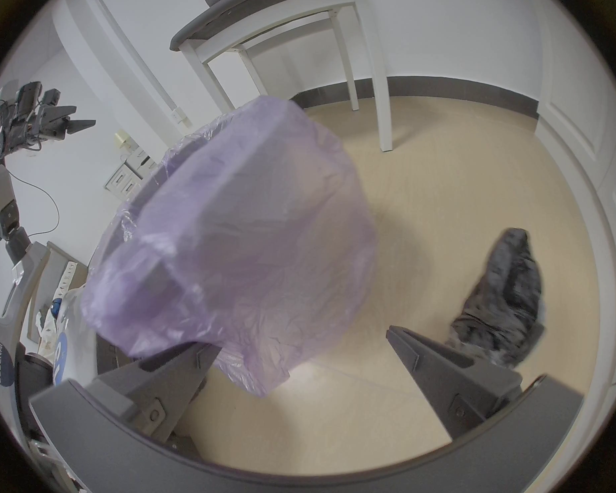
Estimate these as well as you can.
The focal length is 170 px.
Question: depth from camera for the spot at pixel (208, 132)
Give it in cm. Round it.
Answer: 16 cm

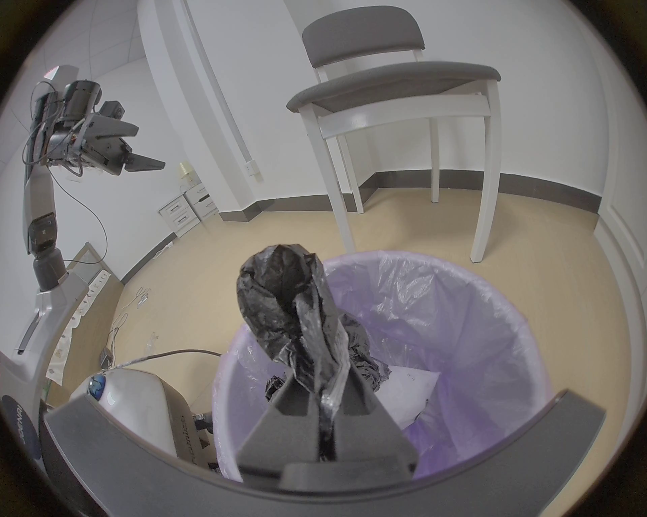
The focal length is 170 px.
Question: depth from camera for the spot at pixel (339, 241)
Give it in cm. Round it.
Answer: 64 cm

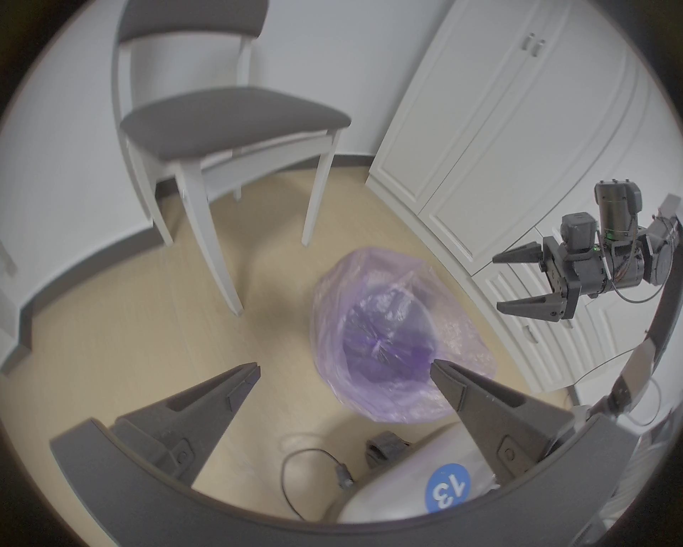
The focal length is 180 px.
Question: depth from camera for the spot at pixel (340, 411)
Give it in cm. Round it.
Answer: 40 cm

